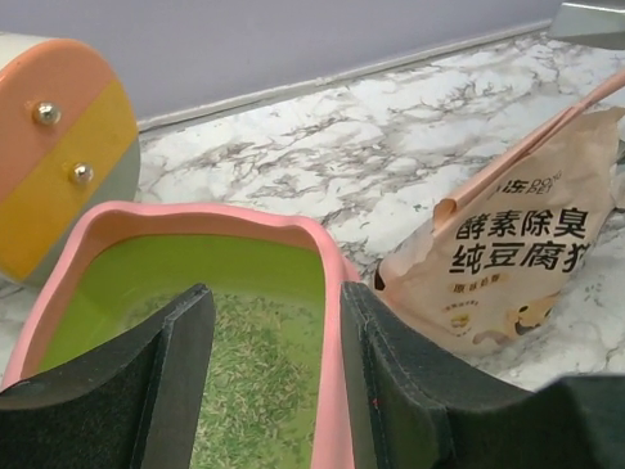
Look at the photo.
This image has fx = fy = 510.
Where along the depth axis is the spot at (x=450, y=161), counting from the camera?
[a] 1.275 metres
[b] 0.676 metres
[b] 0.676 metres
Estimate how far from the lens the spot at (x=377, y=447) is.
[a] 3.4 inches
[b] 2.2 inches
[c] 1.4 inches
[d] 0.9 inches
[a] 3.4 inches
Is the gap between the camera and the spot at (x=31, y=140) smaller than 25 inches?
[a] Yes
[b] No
[a] Yes
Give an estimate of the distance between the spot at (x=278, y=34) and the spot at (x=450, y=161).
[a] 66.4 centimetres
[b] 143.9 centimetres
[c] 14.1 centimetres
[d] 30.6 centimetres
[d] 30.6 centimetres
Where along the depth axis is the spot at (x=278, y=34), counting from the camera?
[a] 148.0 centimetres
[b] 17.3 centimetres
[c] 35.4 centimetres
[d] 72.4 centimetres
[d] 72.4 centimetres
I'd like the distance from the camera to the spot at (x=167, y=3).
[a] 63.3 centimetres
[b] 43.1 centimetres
[a] 63.3 centimetres
